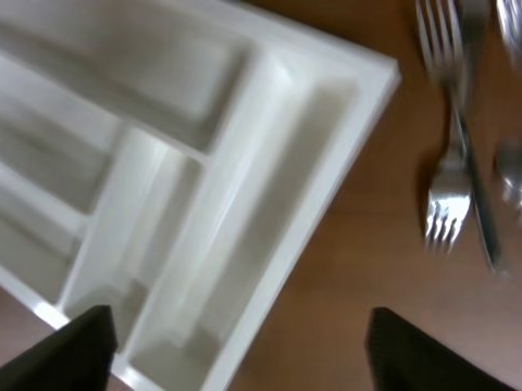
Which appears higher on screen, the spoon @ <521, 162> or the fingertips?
the spoon @ <521, 162>
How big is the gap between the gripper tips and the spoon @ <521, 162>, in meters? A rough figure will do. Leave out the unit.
0.26
